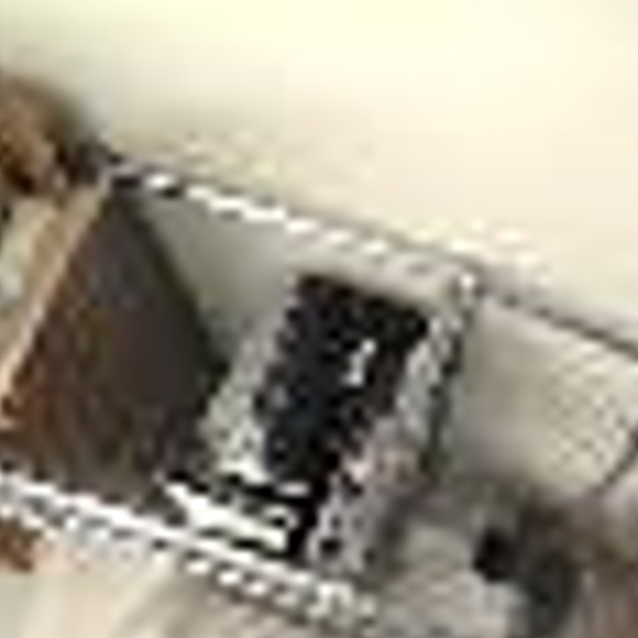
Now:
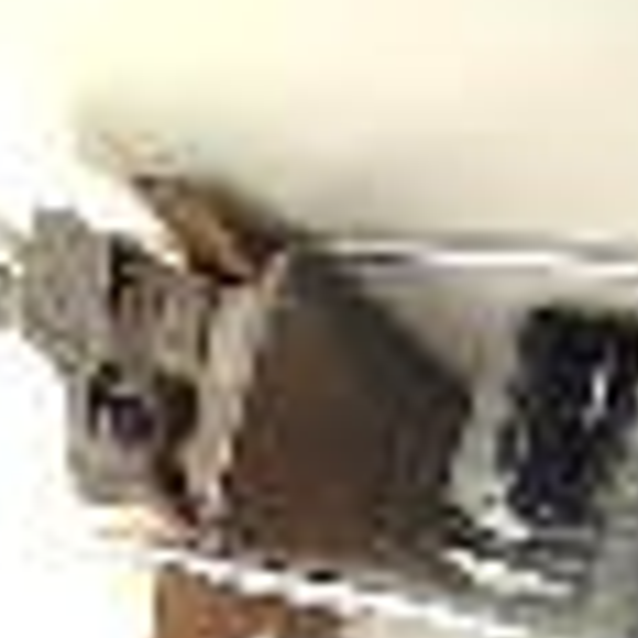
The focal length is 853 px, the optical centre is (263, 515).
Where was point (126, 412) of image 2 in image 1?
out of view
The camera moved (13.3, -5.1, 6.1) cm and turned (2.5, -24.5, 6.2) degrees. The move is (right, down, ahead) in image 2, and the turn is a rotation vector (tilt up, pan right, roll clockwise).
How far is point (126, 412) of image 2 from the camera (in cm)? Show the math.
Same point in image 1: out of view, so can't triangulate
Depth by eye ≈ 82.5 cm
